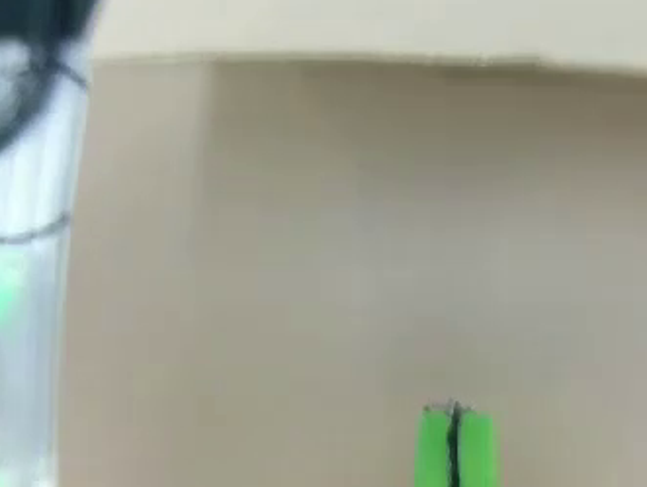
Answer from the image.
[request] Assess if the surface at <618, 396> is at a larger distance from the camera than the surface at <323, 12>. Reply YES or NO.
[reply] YES
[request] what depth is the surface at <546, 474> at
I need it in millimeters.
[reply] 319 millimeters
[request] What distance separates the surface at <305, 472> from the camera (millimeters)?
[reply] 339 millimeters
